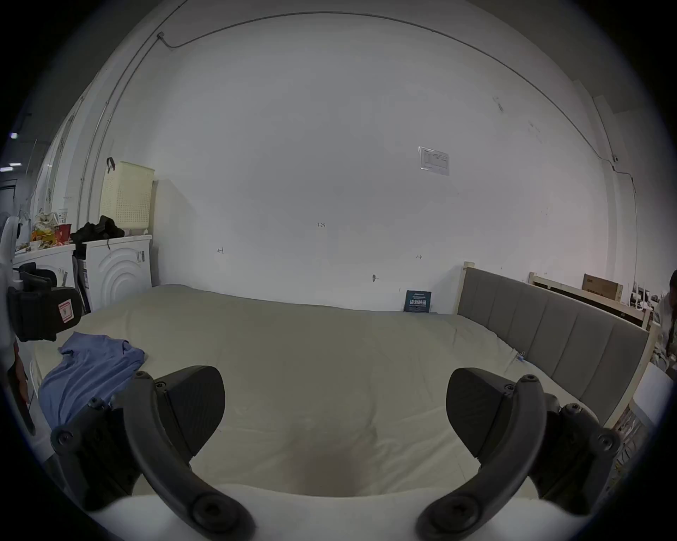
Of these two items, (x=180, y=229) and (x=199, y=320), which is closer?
(x=199, y=320)

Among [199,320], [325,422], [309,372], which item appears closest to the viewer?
[325,422]

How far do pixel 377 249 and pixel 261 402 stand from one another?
974 millimetres

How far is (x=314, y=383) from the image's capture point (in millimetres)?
491

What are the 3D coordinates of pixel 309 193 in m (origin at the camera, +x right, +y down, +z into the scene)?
(-0.166, -0.449, 1.097)

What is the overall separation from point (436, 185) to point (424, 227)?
289mm

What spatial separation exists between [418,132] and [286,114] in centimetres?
85.5

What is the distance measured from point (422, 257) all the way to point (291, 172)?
947mm

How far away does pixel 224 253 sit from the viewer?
1144mm

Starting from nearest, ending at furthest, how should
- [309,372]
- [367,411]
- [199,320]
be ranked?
[367,411]
[309,372]
[199,320]

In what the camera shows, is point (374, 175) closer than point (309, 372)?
No

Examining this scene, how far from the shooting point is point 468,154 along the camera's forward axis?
1050 mm

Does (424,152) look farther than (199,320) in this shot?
Yes

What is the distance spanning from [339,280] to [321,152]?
2.562 ft

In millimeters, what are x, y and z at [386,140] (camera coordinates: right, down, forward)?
(294, -806, 1044)

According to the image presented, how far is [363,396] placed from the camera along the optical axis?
453 millimetres

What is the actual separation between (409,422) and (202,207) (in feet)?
4.96

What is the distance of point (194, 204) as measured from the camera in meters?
1.09

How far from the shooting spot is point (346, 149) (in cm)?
105.5

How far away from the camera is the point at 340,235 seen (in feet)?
3.73

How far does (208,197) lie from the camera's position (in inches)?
42.66

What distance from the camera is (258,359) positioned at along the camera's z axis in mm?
558

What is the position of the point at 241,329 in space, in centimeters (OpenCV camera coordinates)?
(-39.0, 23.7, 72.8)
